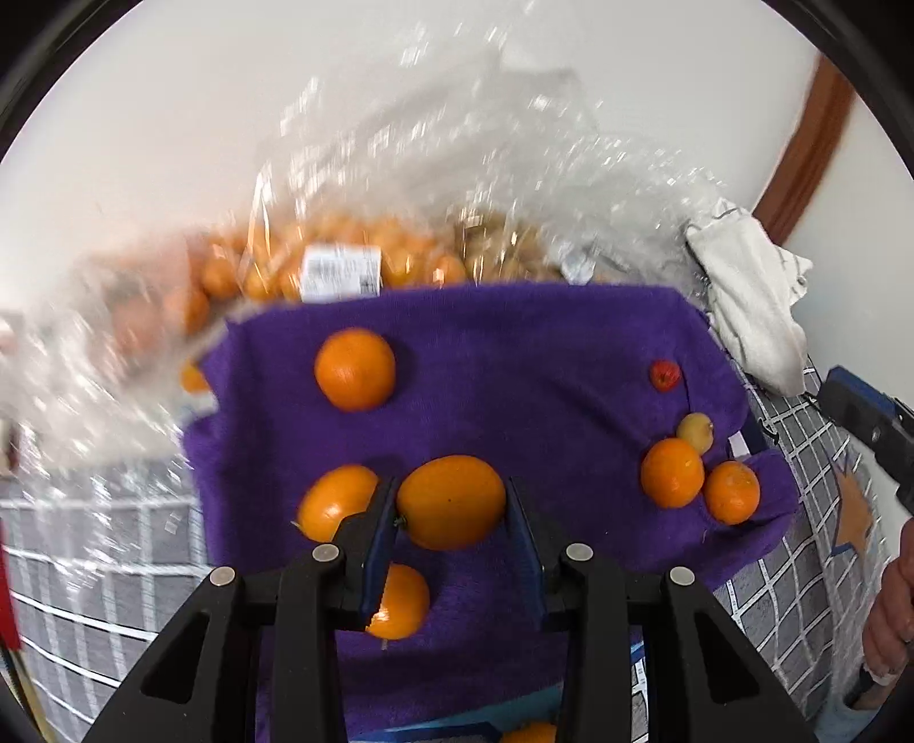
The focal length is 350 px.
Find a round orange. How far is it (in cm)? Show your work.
Pixel: (353, 368)
Edges: (343, 330), (367, 410)
Apparent size = sqrt((367 - 343)^2 + (410 - 330)^2) = 84 px
True size: about 4.3 cm
Depth = focal length * true size / apparent size = 350 * 4.3 / 84 = 17.9 cm
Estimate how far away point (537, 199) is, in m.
0.25
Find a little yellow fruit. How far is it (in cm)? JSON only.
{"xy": [696, 431], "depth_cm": 18.0}
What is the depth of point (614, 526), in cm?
16.5
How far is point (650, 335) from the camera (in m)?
0.24
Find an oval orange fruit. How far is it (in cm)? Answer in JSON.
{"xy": [452, 500], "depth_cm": 10.8}
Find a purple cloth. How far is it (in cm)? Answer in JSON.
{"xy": [544, 343], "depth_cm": 22.6}
